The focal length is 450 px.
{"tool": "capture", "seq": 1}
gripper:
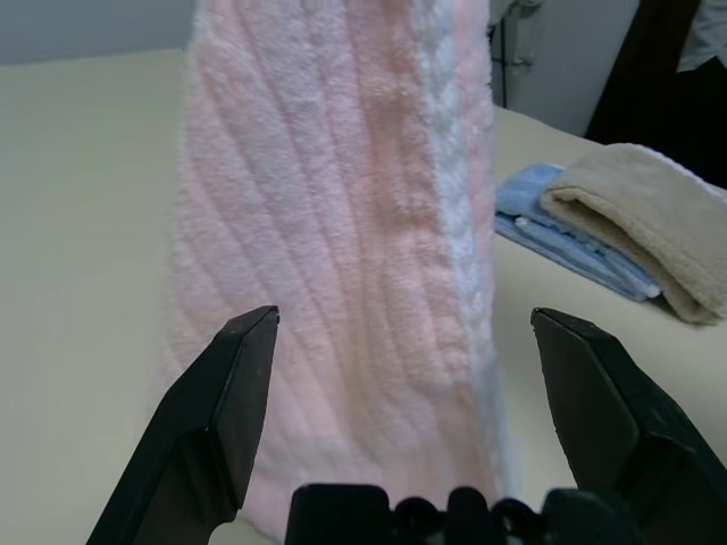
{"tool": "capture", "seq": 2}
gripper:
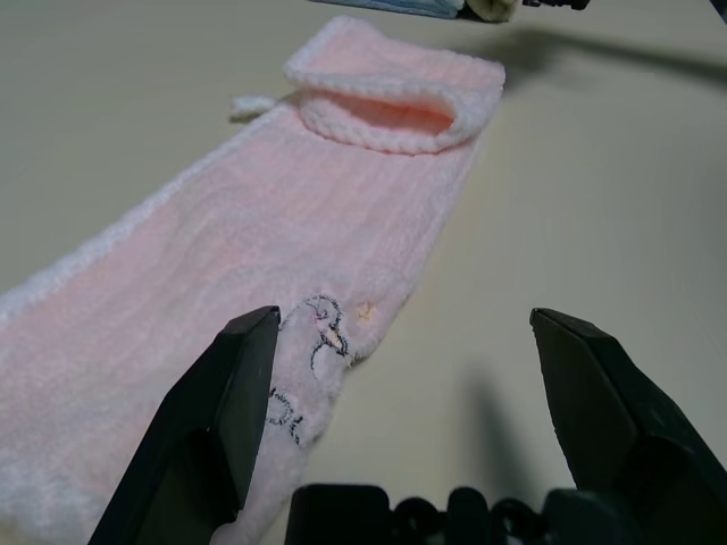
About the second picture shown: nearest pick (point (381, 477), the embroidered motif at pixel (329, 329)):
Point (381, 477).
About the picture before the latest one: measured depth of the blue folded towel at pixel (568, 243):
0.400 m.
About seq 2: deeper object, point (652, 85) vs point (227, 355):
Point (652, 85).
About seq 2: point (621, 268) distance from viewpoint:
0.194 m.
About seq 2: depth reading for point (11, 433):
0.115 m.
